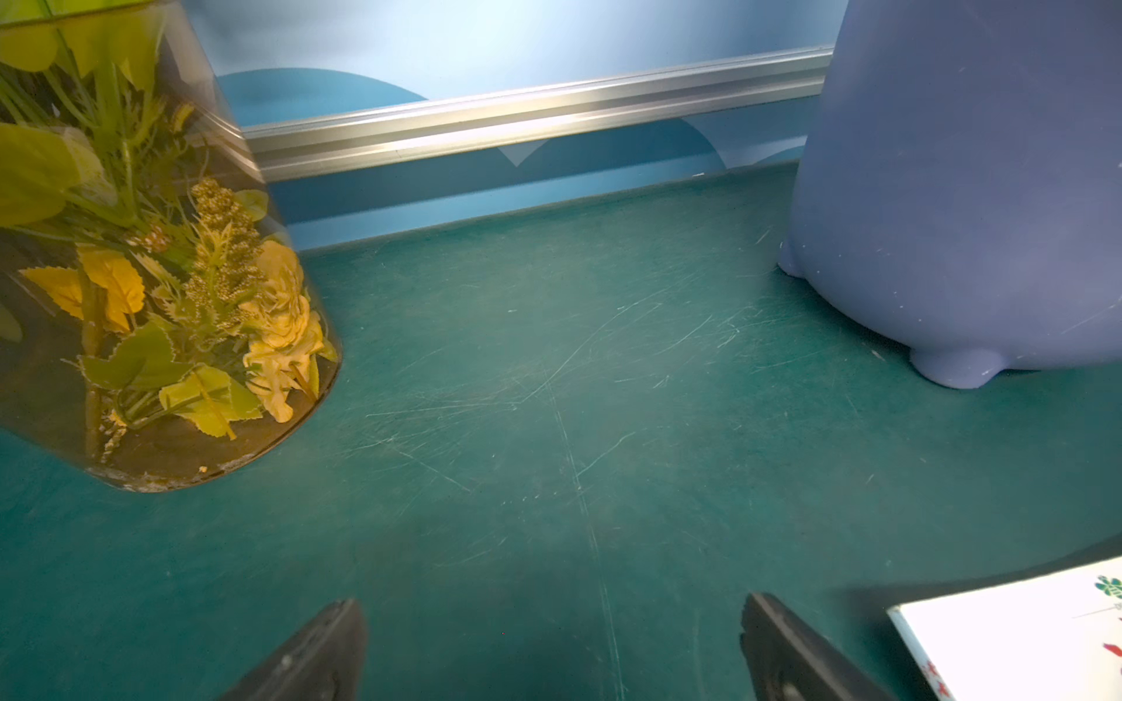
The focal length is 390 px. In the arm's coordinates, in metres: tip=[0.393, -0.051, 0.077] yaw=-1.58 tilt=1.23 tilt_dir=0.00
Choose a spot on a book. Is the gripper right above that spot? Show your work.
Book: at (983, 658)
Spot straight below the gripper: (564, 642)
Error right in the image ≈ 0.139 m
Error up in the image ≈ -0.007 m
Image right, in the arm's axes = (cos(yaw), sin(yaw)) = (cos(-1.58), sin(-1.58)) = (-0.009, -1.000)
Image up, in the arm's axes = (-sin(yaw), cos(yaw)) = (1.000, -0.009)
Move = error right × image right + error up × image up = 0.139 × (-0.009, -1.000) + (-0.007) × (1.000, -0.009) = (-0.008, -0.139) m
New position = tip + move = (0.393, -0.051) + (-0.008, -0.139) = (0.385, -0.190) m
Length of the move = √((-0.008)² + (-0.139)²) = 0.139 m
Lined up (within 0.02 m)? 0.139 ≥ 0.02, so no
